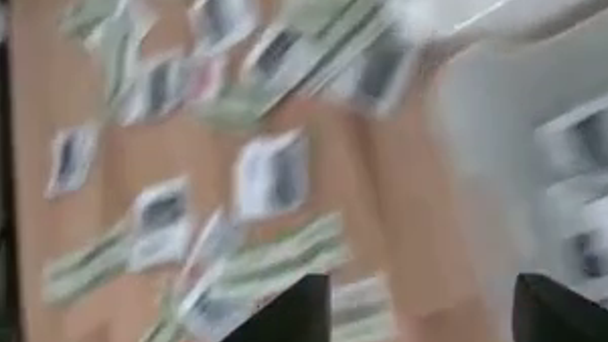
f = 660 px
- How far from the spot at (92, 96) is the spot at (138, 110)? Measure in inches. Digits only.
= 2.5
- How far from the spot at (359, 43) is the spot at (232, 312)? Measure in inches. Digits only.
= 6.8
- How far from the spot at (136, 221) is the spot at (25, 338)? Measure in inches. Digits only.
= 5.6
- From this vantage point, how far off is the spot at (359, 43)? Measure in inches. Digits only.
= 14.8
- Which would the camera see as farther away: the spot at (232, 312) or the spot at (92, 96)?
= spot at (92, 96)
- Which one is deeper in the image, the spot at (594, 213) or the spot at (25, 338)?
= spot at (25, 338)
